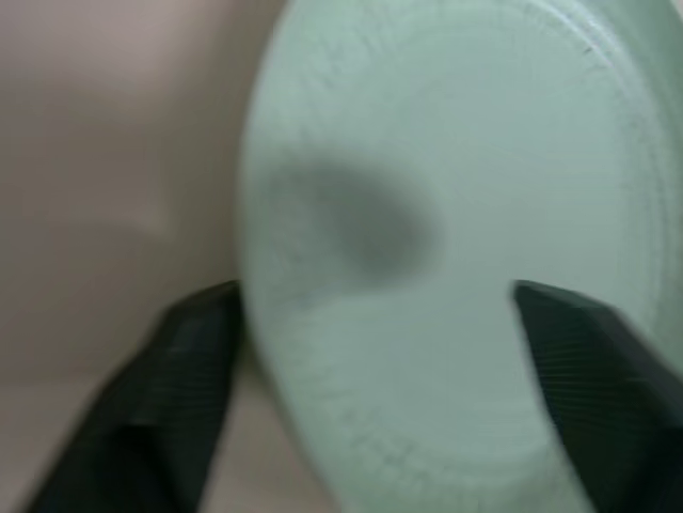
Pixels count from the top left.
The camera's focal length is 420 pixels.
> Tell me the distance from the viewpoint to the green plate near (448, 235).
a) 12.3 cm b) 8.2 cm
a
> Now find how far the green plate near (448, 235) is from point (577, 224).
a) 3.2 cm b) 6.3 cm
b
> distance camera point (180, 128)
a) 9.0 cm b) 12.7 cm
a
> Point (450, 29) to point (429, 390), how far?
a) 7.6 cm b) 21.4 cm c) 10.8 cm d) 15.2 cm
c
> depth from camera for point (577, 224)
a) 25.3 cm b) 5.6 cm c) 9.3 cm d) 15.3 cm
d
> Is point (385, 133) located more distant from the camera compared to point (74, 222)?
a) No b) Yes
b
